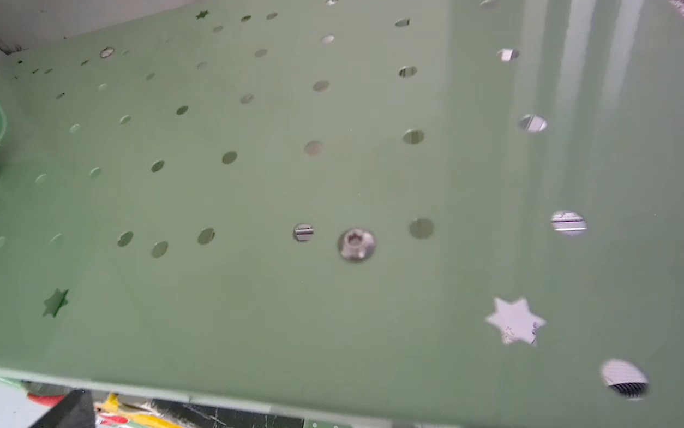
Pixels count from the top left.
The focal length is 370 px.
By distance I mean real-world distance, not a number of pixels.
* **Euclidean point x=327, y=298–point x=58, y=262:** 92 millimetres
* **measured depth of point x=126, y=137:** 138 millimetres
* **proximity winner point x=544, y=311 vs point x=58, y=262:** point x=544, y=311
